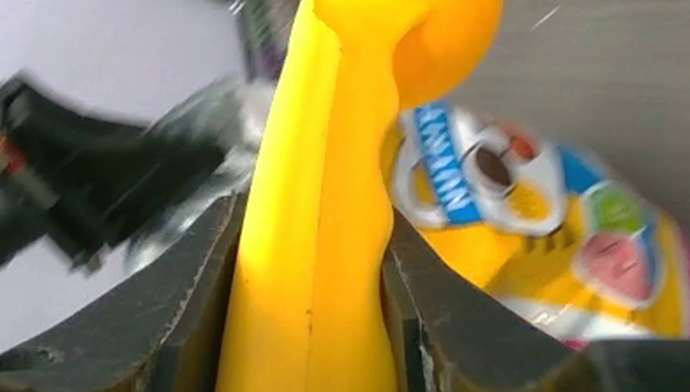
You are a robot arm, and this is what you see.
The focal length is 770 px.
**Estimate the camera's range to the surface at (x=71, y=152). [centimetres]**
Approximately 39.6 cm.

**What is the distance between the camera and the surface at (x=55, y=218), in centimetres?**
Approximately 39.9 cm.

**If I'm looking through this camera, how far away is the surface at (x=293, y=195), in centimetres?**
Approximately 11.6 cm.

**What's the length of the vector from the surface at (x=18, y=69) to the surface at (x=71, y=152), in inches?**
Approximately 20.2 in.

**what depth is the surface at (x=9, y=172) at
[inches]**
Approximately 14.8 in.

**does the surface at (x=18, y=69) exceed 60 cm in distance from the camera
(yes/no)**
Yes.

